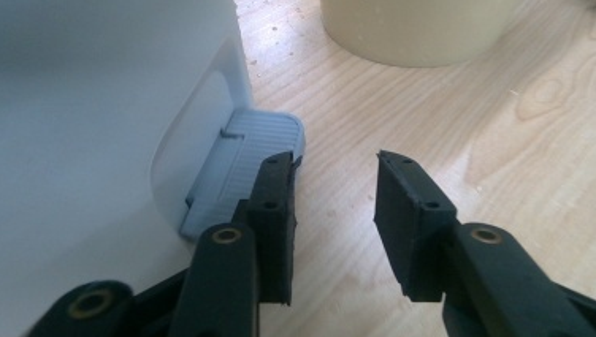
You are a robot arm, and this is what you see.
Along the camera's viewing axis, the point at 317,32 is 25.5 centimetres out.
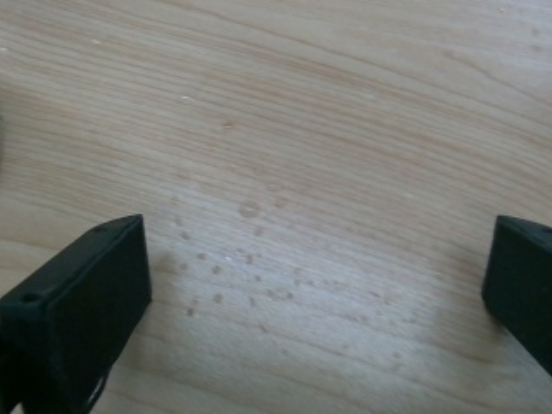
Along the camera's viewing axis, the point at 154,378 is 9.2 centimetres out.
